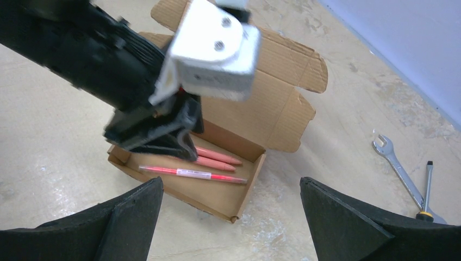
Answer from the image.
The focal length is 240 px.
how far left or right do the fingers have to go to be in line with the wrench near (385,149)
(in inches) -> right 10.2 in
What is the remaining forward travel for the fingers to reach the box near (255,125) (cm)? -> ~15.5 cm
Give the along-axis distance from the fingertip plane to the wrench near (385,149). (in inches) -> ~7.4 in
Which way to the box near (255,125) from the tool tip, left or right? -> right
